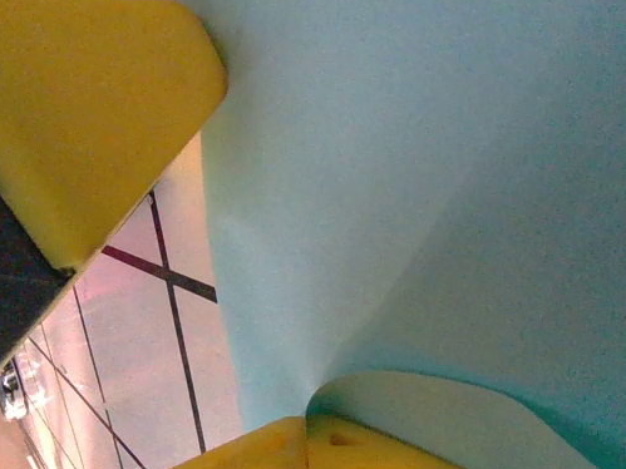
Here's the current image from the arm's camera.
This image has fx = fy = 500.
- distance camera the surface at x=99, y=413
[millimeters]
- Roughly 239mm.
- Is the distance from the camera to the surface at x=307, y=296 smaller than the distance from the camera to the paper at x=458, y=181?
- Nope
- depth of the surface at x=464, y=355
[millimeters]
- About 64mm from the camera.
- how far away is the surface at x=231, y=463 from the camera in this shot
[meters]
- About 0.070m from the camera.
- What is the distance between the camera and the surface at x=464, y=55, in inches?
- Maybe 2.1in.
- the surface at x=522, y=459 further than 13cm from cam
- Nope
